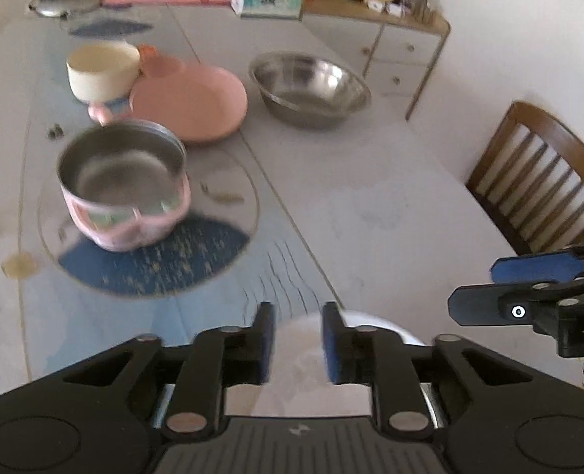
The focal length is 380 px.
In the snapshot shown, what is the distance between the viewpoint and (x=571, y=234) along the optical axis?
0.878m

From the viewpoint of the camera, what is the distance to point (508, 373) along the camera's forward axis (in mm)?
74

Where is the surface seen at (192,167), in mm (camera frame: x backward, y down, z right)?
(-432, -82, -117)

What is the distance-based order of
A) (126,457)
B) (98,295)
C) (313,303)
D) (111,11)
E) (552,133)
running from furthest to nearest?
(552,133) → (111,11) → (313,303) → (98,295) → (126,457)

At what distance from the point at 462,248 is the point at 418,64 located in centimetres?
99.6

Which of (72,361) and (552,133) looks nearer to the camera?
(72,361)

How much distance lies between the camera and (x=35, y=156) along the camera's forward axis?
14.98 inches

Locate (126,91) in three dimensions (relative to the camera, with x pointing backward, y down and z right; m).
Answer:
(-0.478, -0.207, -0.238)

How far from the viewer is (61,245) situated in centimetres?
32.2

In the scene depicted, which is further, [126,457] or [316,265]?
[316,265]

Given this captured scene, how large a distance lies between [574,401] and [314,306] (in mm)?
300

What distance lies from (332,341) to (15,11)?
109.2 cm

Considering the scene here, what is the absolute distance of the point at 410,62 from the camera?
1.171 metres

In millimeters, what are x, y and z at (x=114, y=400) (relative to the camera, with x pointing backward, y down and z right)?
(-63, 32, -34)

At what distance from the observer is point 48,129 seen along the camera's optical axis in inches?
16.36

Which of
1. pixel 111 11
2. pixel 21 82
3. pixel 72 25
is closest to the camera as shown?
pixel 21 82

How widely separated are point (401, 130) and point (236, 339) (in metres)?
0.580

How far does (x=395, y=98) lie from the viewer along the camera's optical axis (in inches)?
50.88

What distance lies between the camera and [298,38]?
2.528 feet

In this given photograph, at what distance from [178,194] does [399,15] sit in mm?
1122

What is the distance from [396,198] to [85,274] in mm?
377

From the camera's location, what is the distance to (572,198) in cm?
86.8

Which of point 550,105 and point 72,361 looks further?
point 550,105
